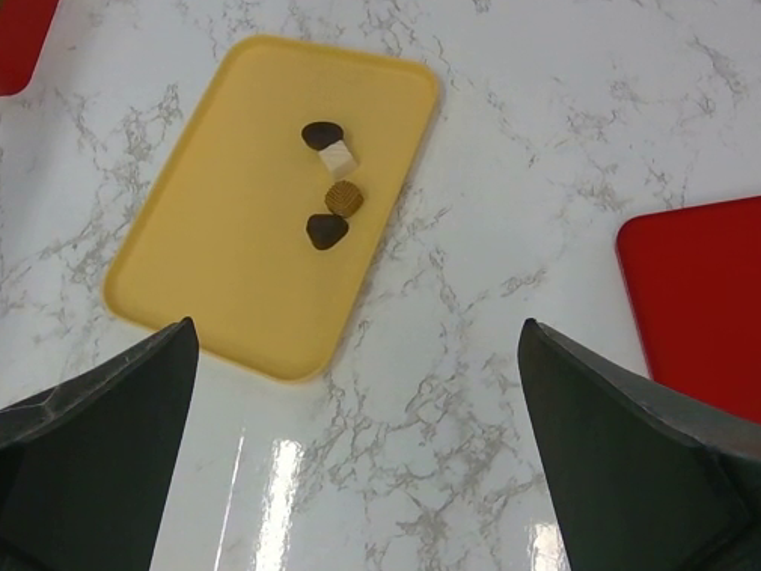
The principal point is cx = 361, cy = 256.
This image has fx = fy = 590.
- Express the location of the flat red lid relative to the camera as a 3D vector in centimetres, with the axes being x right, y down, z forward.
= (26.5, 3.1, 40.7)
